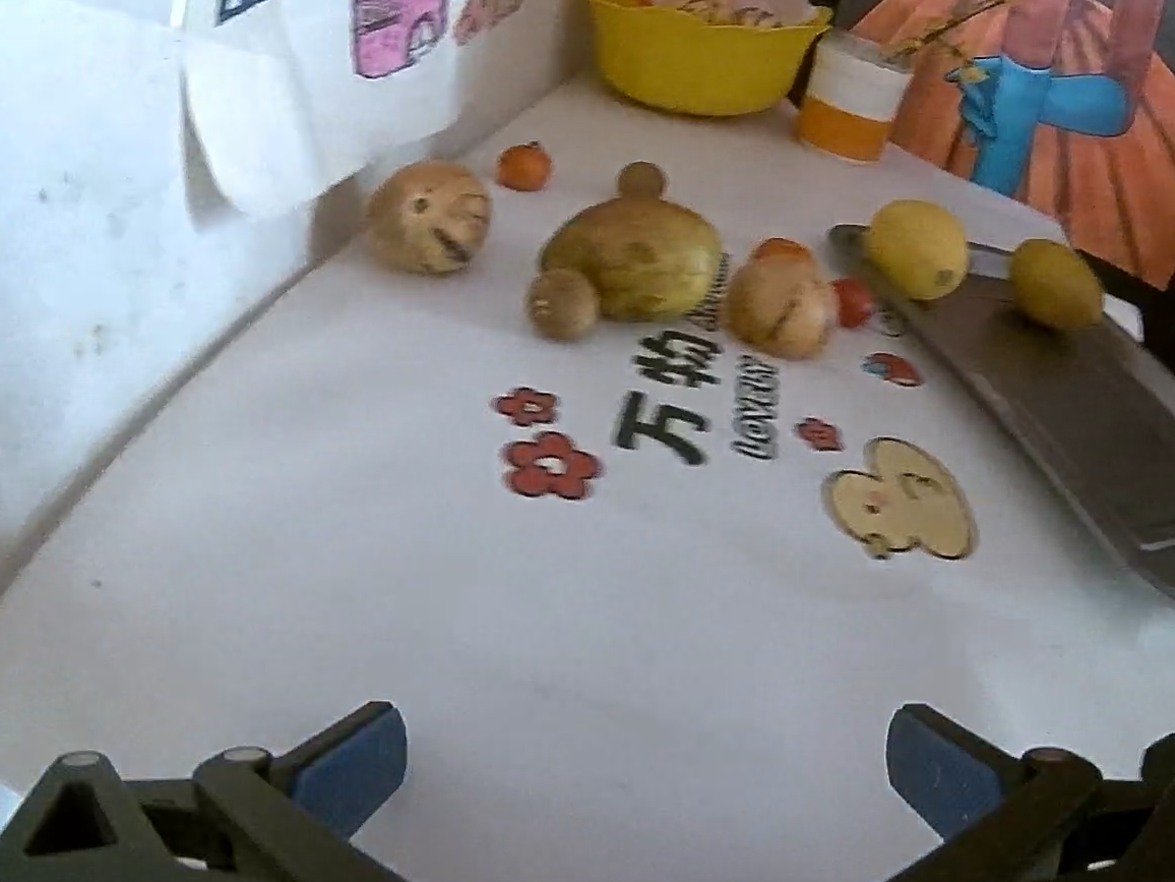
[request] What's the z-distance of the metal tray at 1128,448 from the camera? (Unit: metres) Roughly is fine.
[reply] I'd estimate 0.33 metres.
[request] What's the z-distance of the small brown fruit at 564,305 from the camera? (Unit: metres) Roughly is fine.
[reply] I'd estimate 0.27 metres.
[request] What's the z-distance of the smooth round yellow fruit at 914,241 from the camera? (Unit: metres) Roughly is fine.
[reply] I'd estimate 0.35 metres.
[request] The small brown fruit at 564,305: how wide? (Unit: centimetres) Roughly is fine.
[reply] My estimate is 3 centimetres.
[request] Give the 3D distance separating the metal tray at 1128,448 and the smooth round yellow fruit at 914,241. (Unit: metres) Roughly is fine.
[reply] They're about 0.16 metres apart.
